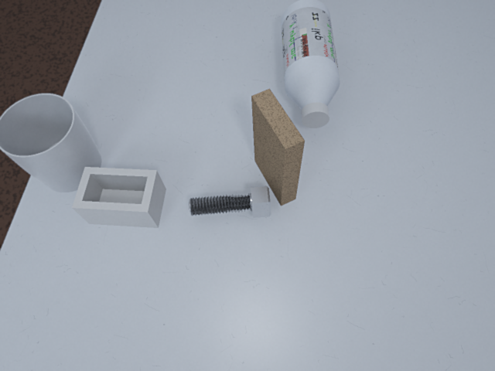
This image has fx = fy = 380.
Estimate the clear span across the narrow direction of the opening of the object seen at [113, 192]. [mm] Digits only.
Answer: 31
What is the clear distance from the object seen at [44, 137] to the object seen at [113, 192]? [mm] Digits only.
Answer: 10
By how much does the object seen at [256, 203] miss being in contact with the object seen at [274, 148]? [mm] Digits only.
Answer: 5
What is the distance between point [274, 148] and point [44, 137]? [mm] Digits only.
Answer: 275
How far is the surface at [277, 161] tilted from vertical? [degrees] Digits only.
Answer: 0
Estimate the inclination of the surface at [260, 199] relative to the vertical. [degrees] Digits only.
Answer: 88
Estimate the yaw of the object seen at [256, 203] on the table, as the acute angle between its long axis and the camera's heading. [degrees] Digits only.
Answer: 89
